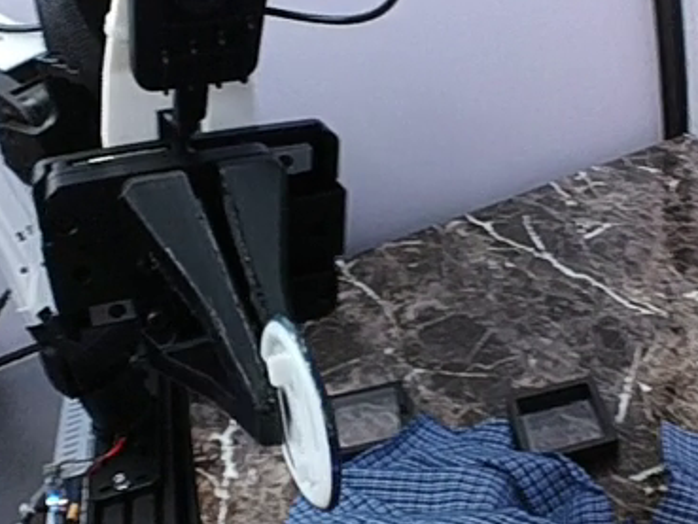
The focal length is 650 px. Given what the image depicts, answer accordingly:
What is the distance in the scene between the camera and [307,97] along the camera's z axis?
0.696 m

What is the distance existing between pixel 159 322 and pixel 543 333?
1.412 ft

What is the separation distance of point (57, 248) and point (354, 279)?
53.8 centimetres

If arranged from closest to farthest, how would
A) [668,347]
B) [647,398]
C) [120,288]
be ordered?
[120,288]
[647,398]
[668,347]

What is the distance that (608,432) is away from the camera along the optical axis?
16.40 inches

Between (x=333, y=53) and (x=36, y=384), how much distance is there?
1.646ft

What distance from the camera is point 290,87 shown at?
2.254 ft

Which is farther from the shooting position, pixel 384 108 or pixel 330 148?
pixel 384 108

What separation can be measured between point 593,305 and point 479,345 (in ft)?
0.368

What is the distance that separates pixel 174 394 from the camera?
2.012 ft

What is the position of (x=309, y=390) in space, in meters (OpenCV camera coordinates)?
(-0.007, 0.024, 0.119)

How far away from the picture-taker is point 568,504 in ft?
1.155

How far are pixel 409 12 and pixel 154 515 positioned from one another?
566 millimetres

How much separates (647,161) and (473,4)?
298 millimetres

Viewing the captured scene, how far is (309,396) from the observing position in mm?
119

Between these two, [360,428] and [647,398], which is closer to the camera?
[647,398]

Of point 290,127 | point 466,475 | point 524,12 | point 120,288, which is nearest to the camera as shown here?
point 120,288

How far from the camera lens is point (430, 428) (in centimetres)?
47.5

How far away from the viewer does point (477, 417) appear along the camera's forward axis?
489 millimetres

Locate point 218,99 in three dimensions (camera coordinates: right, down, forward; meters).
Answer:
(-0.041, -0.051, 0.197)

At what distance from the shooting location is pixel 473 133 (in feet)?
2.509

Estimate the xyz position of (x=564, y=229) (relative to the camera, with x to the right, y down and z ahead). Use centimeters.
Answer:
(23.3, -3.5, 67.6)

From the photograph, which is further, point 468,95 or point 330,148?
point 468,95
